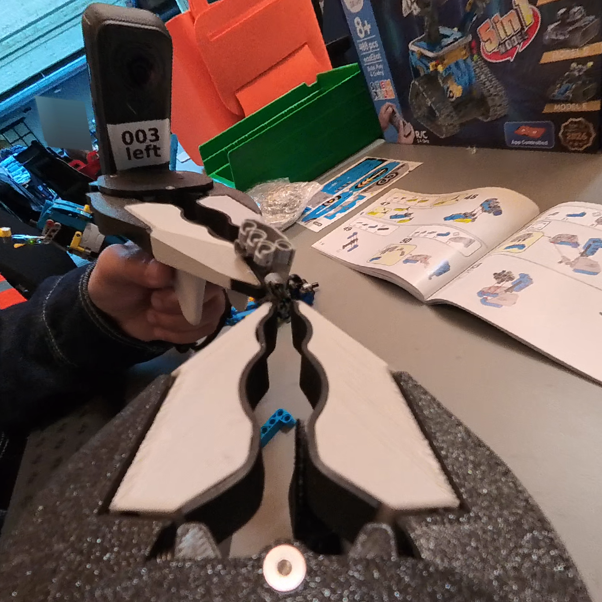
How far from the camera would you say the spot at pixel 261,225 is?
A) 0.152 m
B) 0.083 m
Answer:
A
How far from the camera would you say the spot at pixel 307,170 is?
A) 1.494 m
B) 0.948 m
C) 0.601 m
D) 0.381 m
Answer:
C
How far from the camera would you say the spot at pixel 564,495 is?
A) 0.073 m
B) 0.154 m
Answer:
B
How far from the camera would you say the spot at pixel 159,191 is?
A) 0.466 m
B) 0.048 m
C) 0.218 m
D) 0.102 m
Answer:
C
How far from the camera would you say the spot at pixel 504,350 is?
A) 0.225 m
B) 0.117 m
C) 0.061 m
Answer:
A
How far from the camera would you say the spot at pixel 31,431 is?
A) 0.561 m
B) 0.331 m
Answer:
B
